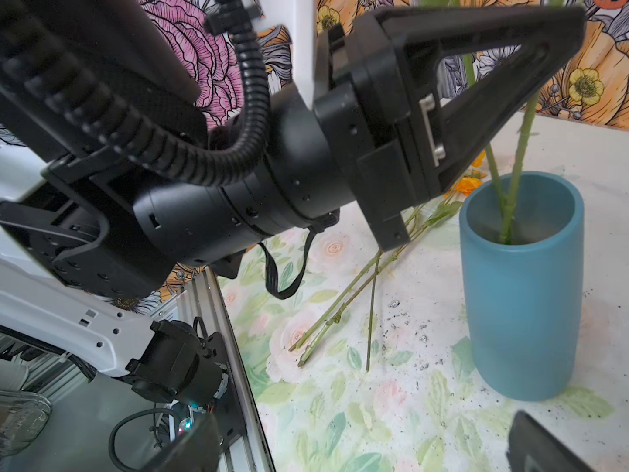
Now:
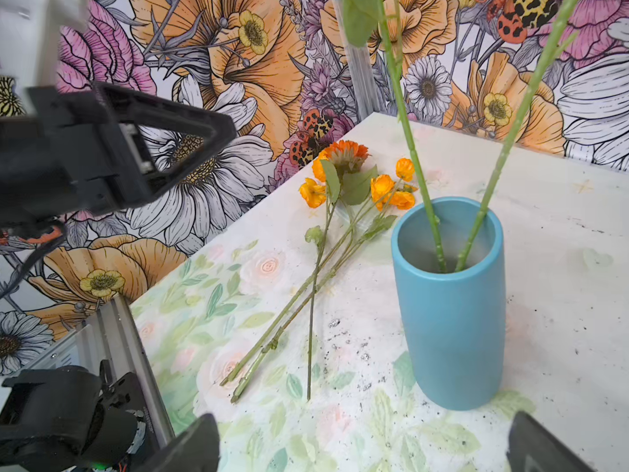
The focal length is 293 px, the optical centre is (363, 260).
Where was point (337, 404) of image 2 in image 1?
[394, 380]
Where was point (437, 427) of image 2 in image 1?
[495, 414]
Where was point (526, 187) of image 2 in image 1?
[617, 173]
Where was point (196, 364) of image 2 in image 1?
[269, 331]
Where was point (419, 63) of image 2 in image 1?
hidden
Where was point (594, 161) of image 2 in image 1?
out of view
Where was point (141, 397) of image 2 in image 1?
[224, 353]
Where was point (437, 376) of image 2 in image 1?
[499, 359]
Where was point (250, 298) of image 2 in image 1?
[317, 276]
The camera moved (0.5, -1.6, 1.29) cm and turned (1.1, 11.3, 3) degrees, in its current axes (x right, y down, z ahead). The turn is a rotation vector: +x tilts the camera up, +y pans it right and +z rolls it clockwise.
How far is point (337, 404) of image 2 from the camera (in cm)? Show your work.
Same point in image 1: (394, 380)
Lens distortion: small, but non-square pixels can throw off triangulation
Depth by eye ≈ 36.0 cm
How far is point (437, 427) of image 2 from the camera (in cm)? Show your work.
Same point in image 1: (495, 414)
Lens distortion: small, but non-square pixels can throw off triangulation
Depth by eye ≈ 31.9 cm
